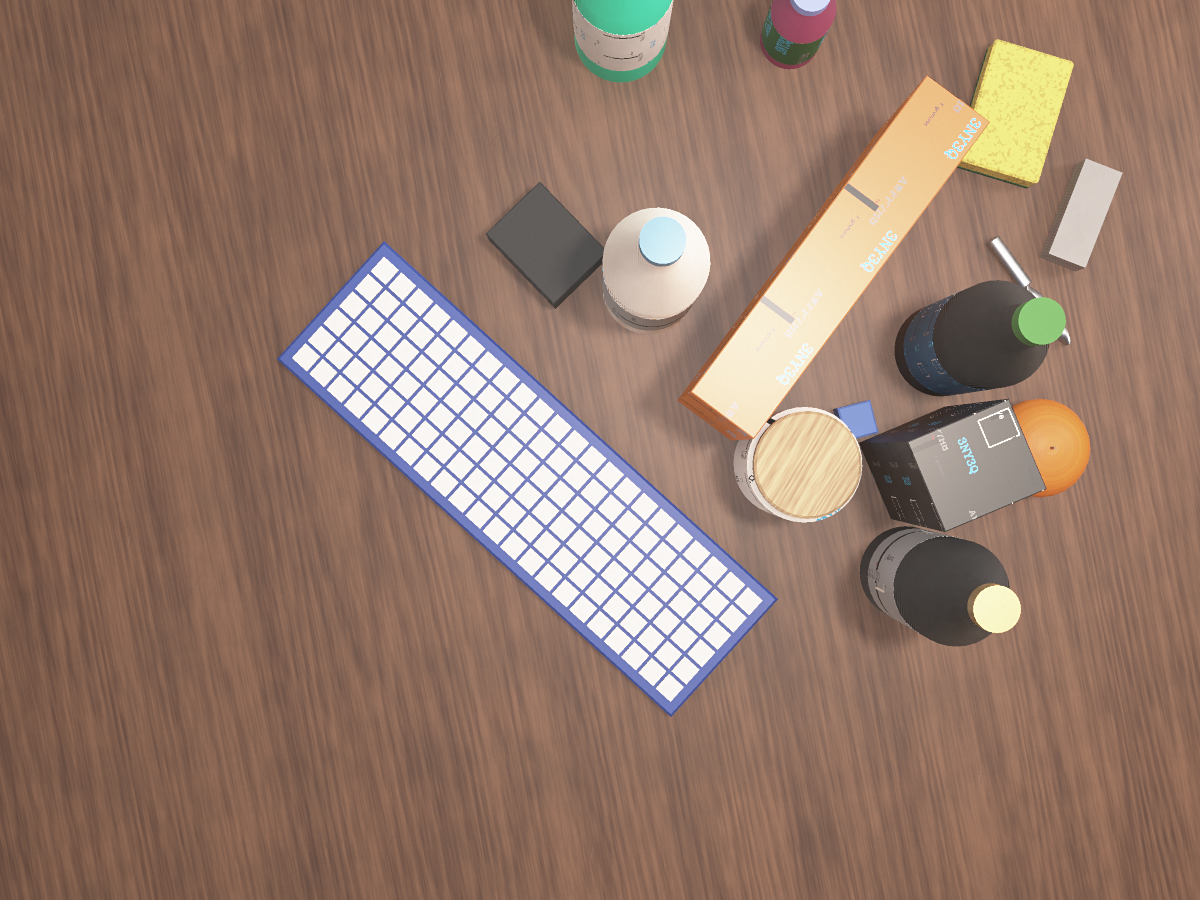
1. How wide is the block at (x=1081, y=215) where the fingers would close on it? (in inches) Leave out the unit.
1.5
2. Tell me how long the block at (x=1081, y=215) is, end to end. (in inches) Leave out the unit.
3.4
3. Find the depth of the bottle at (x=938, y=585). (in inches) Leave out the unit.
42.8
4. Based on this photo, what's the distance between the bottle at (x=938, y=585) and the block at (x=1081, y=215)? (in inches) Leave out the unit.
14.8
